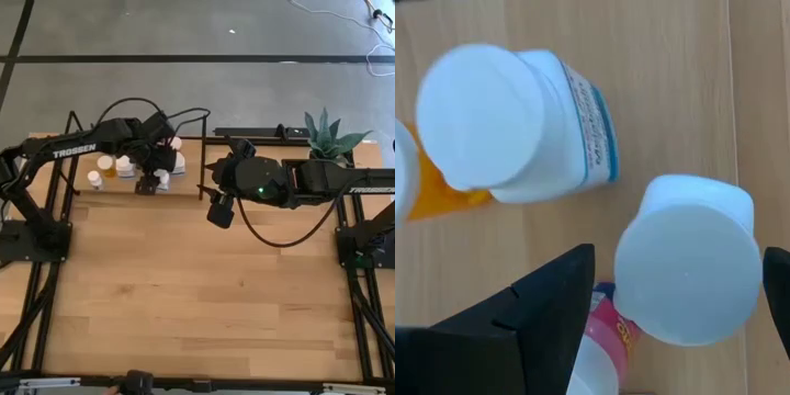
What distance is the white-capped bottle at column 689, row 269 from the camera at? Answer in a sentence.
The white-capped bottle at column 689, row 269 lies at roughly 3.6 inches from the camera.
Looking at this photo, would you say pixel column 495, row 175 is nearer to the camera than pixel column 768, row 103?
Yes.
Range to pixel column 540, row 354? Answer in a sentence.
Pixel column 540, row 354 is at a depth of 2.7 inches.
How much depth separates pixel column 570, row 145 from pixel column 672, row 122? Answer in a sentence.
The front-to-back separation from pixel column 570, row 145 back to pixel column 672, row 122 is 1.8 inches.
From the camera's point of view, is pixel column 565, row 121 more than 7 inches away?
No.
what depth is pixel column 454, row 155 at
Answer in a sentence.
Pixel column 454, row 155 sits 4.3 inches from the camera.
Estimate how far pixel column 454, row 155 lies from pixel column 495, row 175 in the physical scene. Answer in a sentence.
Pixel column 495, row 175 and pixel column 454, row 155 are 0.5 inches apart.
